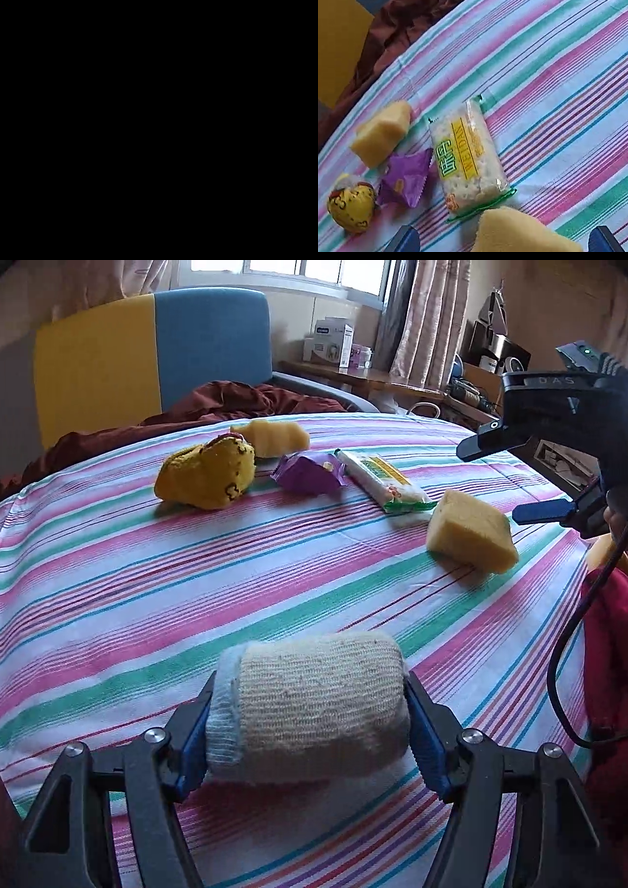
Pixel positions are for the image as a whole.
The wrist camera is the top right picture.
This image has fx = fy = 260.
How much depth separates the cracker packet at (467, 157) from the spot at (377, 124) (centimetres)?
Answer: ~5.9 cm
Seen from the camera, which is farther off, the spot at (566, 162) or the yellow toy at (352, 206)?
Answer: the yellow toy at (352, 206)
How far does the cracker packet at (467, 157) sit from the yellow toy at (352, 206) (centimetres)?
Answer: ~13.6 cm
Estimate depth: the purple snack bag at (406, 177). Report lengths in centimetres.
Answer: ~22.0 cm
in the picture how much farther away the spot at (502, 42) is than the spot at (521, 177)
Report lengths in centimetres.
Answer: ~8.3 cm
